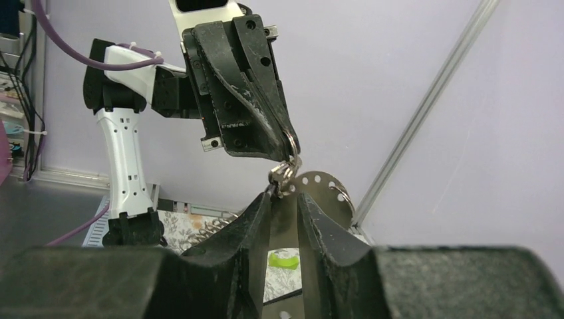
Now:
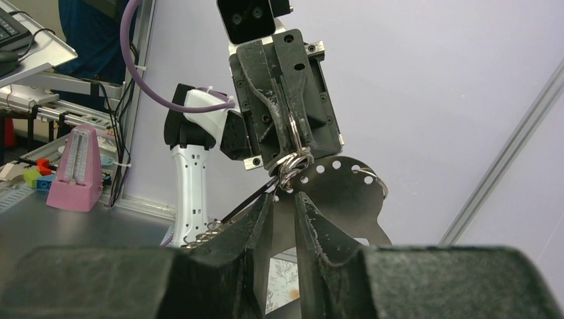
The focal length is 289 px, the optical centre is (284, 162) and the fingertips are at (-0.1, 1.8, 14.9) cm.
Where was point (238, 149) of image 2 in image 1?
[171, 108]
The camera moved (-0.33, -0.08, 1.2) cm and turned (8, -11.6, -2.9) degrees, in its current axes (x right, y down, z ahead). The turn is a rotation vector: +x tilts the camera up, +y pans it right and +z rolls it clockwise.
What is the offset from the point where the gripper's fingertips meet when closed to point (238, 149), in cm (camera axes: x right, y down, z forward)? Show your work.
In image 1: (171, 108)
Lens distortion: small
With the camera's turn undone = (171, 108) rotated by (-8, 11.6, 2.9) degrees = (237, 147)
Disparity in y = 147 - 149 = -2 px, too small to triangulate
Depth ≈ 34.3 cm
Right of the camera = (x - centre x) * depth / focal length = (238 - 284) * 34.3 / 289 = -5.5 cm
Down from the camera = (y - centre y) * depth / focal length = (149 - 162) * 34.3 / 289 = -1.5 cm
From the fingertips = (right, down, depth) - fingertips = (-5.5, -1.5, 34.3) - (-0.1, 1.8, 14.9) = (-5.4, -3.3, 19.4) cm
Between the fingers? no
